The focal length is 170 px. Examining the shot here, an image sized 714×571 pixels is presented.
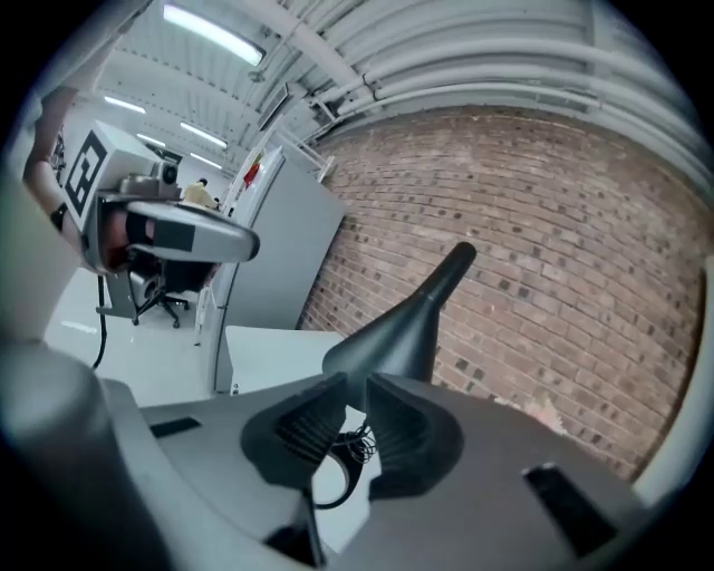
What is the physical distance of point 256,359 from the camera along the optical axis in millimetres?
482

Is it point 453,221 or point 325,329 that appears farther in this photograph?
point 325,329

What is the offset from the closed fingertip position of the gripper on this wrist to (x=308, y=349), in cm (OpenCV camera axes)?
(-20.3, 21.9, 57.5)

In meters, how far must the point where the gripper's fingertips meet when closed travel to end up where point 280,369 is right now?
0.517

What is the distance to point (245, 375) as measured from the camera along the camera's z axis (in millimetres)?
407

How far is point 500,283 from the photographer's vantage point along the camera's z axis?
0.540 meters

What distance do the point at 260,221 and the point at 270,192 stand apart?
147 millimetres

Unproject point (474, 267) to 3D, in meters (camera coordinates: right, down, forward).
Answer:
(0.480, -0.077, 0.611)

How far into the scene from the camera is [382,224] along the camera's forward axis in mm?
939

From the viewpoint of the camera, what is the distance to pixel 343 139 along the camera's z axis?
4.786ft

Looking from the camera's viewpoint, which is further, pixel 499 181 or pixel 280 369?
pixel 499 181

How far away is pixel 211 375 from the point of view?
2.474 feet

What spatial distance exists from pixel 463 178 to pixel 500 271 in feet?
1.660

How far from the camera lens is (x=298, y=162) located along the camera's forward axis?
1.312 m

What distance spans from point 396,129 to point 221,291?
1635mm

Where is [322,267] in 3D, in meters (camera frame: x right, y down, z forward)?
(-0.246, -0.134, 1.180)

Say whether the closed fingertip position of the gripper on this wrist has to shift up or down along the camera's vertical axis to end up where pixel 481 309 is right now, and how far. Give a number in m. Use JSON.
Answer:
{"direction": "down", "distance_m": 0.039}

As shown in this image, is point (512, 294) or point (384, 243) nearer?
point (512, 294)

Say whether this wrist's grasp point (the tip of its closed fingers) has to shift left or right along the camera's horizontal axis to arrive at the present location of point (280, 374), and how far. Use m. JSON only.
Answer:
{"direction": "left", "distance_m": 0.241}

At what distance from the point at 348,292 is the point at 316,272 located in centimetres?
28.0

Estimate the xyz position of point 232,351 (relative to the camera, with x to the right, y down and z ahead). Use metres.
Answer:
(-0.404, 0.214, 0.454)

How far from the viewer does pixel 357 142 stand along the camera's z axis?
50.97 inches

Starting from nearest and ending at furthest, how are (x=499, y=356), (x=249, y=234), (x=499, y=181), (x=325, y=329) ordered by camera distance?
(x=249, y=234), (x=499, y=356), (x=499, y=181), (x=325, y=329)

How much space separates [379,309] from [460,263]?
2.015 feet

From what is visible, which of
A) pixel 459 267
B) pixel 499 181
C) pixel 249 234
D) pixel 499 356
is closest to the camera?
pixel 249 234

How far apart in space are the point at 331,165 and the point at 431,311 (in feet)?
5.594

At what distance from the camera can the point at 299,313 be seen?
1.140 meters
